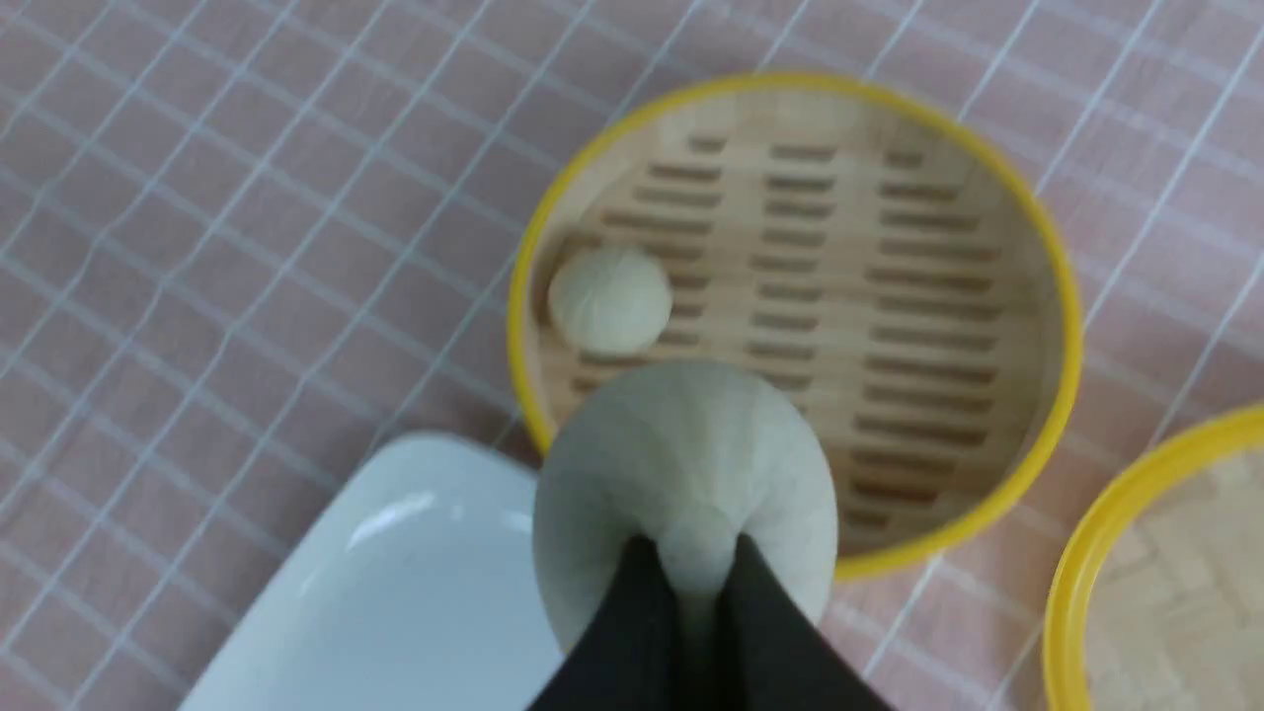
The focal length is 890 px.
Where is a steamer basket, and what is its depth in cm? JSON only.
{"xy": [849, 235], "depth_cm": 39.6}
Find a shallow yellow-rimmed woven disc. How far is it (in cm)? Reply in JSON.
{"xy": [1156, 598], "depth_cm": 35.5}
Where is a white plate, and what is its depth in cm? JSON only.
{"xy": [392, 623], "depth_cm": 40.6}
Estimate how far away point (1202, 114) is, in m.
0.411
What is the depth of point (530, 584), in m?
0.400
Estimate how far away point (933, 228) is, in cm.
39.0
